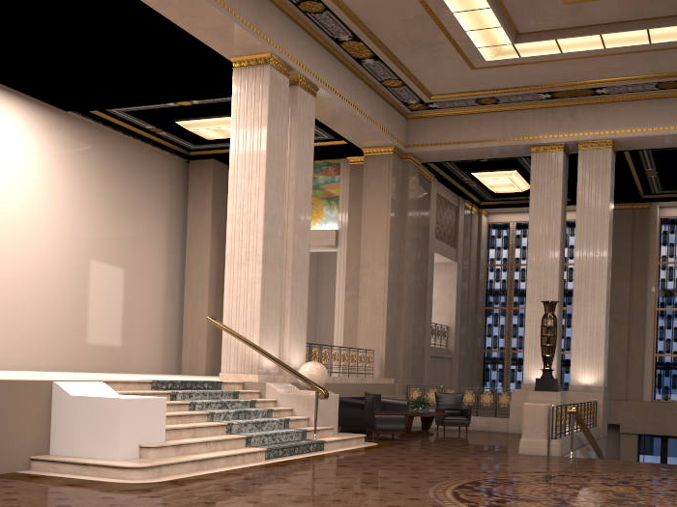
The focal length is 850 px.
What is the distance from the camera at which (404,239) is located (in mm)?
20063

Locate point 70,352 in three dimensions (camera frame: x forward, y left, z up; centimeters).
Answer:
(1800, 564, -210)

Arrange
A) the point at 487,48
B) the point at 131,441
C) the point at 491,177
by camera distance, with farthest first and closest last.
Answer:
the point at 491,177, the point at 487,48, the point at 131,441

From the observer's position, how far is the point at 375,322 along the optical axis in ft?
63.4

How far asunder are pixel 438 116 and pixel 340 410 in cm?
760

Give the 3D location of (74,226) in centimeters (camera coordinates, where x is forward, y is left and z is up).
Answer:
(1838, 554, 54)

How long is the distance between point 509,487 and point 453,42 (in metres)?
9.66

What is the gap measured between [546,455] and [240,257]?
591 centimetres

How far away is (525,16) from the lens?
15.3 meters

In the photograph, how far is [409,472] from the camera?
9962mm

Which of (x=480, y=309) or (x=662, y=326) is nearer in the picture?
(x=662, y=326)

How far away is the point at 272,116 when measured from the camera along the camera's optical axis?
14577mm

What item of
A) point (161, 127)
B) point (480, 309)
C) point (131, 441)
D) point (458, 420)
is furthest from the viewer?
point (480, 309)

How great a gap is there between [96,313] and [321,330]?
11088 millimetres

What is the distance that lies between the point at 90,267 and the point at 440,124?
8.43 m

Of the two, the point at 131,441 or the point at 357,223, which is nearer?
the point at 131,441

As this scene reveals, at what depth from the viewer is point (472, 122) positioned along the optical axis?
773 inches

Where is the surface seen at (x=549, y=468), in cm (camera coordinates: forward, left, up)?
(1095, -280, -284)

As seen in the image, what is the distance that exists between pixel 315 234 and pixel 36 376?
33.6 ft

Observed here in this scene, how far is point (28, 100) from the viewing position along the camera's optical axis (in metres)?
17.4

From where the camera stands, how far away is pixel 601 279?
59.4 ft

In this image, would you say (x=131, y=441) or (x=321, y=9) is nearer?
(x=131, y=441)

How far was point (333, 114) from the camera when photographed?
17.6 m
